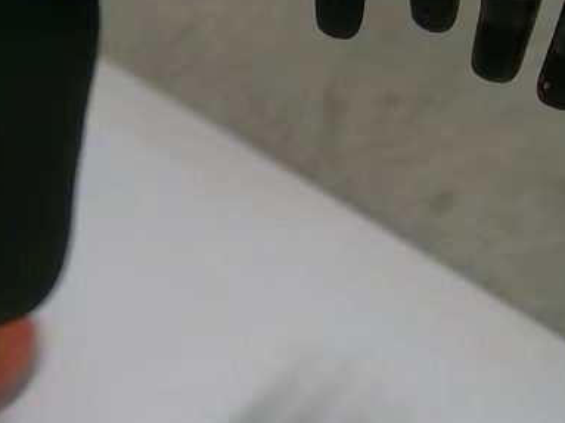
What is the depth value of the point at x=186, y=267?
=> The point at x=186, y=267 sits about 51.4 cm away.
How far into the scene is the point at x=198, y=224, counting from the camera?
=> Close to 58.4 cm.
How far is the point at x=185, y=78 from me, looking through this camera?
=> Estimated at 84.2 cm.
Identify whichever of the point at x=304, y=131 and the point at x=174, y=186 lies farther from the camera.
=> The farther one is the point at x=304, y=131.
Find the distance between the point at x=506, y=413 and the camera.
=> Estimated at 51.7 cm.
quick q: the point at x=121, y=80 under 200 cm from the cam? Answer yes or no.
=> Yes.
What is the direct line distance between the point at x=198, y=224 and the point at x=186, y=267?
=> They're about 7.9 cm apart.
How far apart are the point at x=121, y=80 and the point at x=304, y=131 in real space, point to point?
=> Approximately 28.0 cm.
